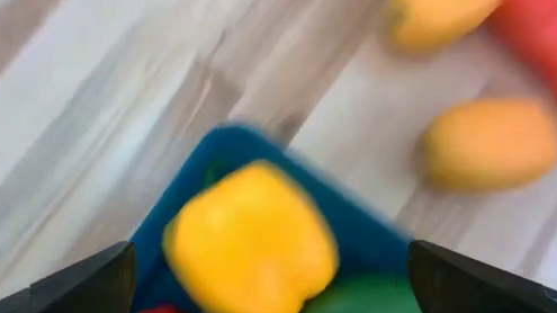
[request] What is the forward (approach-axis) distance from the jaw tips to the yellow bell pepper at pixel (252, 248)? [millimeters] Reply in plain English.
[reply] About 50 mm, forward only.
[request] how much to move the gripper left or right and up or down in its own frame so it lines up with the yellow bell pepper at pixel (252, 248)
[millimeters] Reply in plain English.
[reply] The gripper should go 4 mm left and 23 mm down.
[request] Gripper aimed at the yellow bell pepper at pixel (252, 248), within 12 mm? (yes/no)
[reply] No
